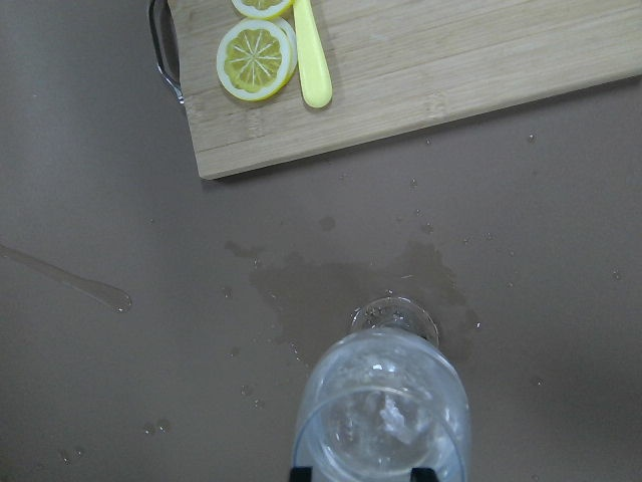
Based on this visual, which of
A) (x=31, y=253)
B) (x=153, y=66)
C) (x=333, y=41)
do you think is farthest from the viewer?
(x=31, y=253)

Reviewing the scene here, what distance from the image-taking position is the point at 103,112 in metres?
0.396

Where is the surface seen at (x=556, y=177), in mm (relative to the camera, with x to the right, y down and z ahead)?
(168, -45, 332)

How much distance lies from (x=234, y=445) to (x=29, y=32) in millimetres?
399

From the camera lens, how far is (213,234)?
1.254ft

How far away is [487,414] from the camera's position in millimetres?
346

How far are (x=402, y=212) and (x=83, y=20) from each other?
1.041 ft

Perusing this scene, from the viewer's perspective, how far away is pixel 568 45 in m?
0.313

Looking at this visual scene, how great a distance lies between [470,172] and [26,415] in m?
0.440

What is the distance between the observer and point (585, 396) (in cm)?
33.3

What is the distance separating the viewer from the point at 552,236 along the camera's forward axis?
33.4 cm

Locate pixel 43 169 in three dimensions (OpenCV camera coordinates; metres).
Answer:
(-0.246, -0.062, 0.409)

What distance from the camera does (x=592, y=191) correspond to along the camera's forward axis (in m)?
0.328

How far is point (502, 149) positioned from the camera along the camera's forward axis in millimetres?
338

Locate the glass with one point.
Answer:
(386, 411)

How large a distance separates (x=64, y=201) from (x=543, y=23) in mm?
404

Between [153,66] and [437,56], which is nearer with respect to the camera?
[437,56]

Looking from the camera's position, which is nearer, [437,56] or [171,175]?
[437,56]
